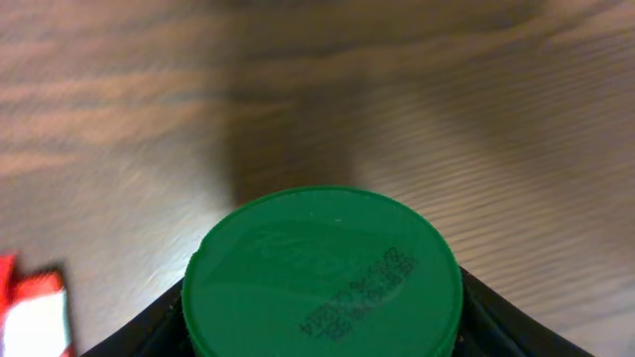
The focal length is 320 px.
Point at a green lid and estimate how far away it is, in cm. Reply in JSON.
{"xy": [322, 274], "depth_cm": 7.0}
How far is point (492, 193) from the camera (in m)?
0.18
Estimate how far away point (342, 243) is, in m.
0.07
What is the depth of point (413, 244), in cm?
7.6
